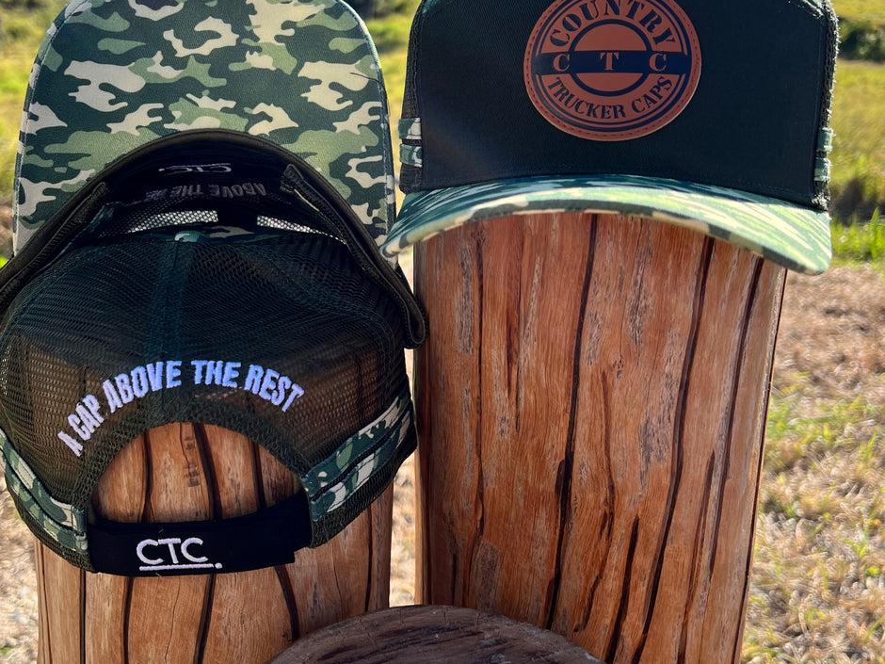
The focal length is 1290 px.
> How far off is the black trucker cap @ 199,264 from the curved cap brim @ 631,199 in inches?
Approx. 7.6 inches
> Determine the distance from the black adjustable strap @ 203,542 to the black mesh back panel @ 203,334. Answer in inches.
Approx. 3.3 inches
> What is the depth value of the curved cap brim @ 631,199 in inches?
Approx. 20.2 inches
